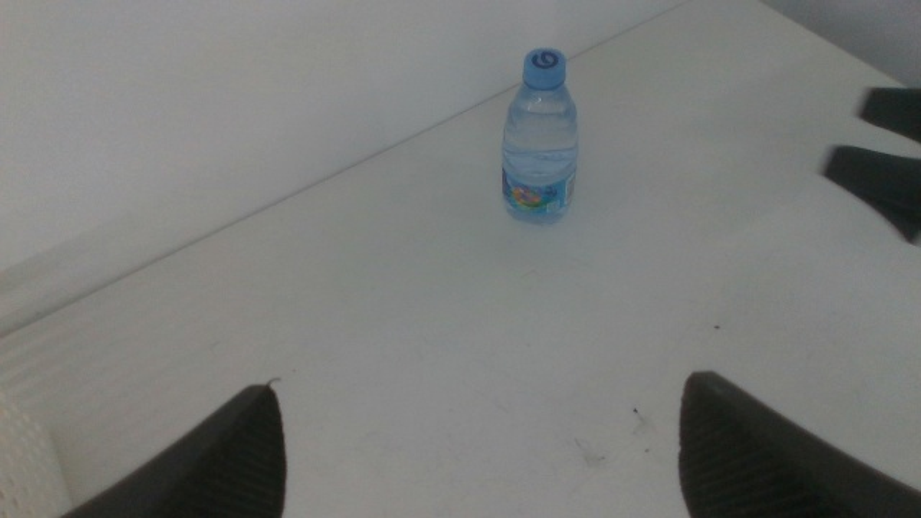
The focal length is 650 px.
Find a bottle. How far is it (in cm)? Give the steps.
Location: (541, 135)
Edge pixels: (504, 136), (576, 136)
Span in pixels = 576 − 504 = 72 px
Real span ≈ 5.8 cm
Distance from the camera = focal length × real span / span in pixels = 650 × 5.8 / 72 = 52.4 cm
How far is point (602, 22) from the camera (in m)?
0.735
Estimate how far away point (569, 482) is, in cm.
46.0
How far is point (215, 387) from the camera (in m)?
0.528
